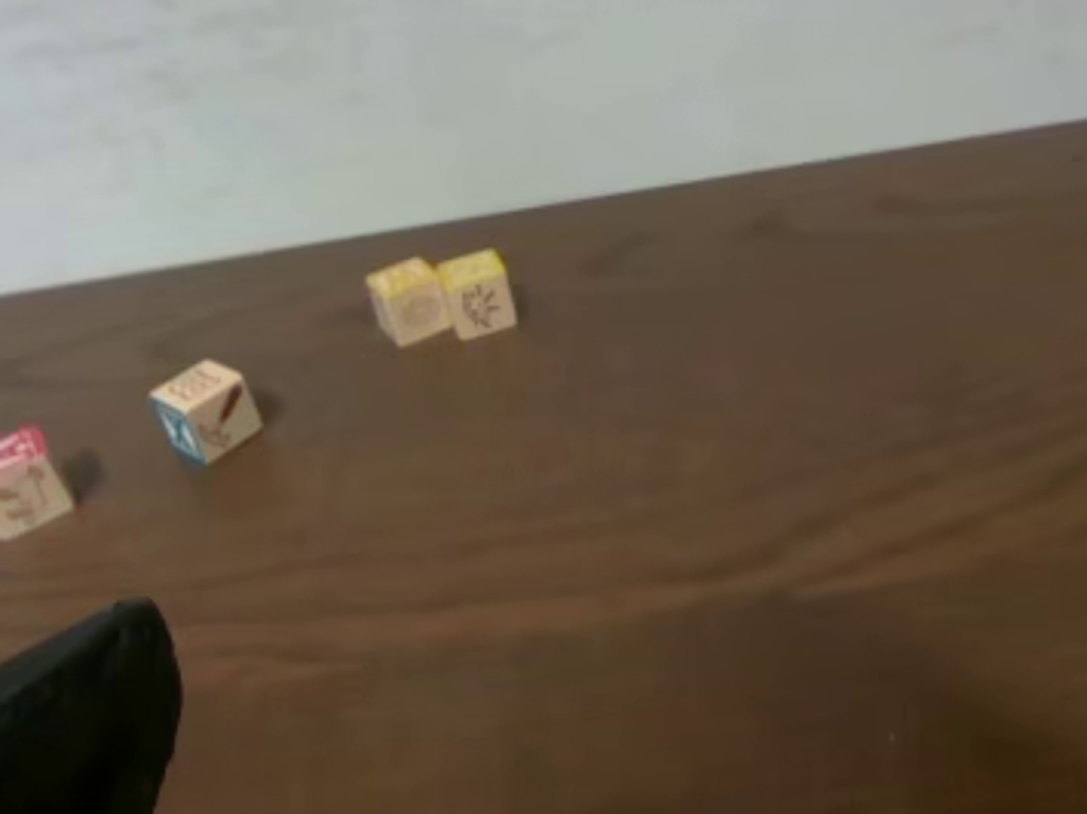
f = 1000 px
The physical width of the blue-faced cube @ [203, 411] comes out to 3.9 cm.
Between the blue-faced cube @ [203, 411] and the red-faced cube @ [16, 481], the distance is 7.5 cm.
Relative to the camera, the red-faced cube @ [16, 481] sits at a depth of 39.4 cm.
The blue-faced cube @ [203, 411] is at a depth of 41.4 cm.
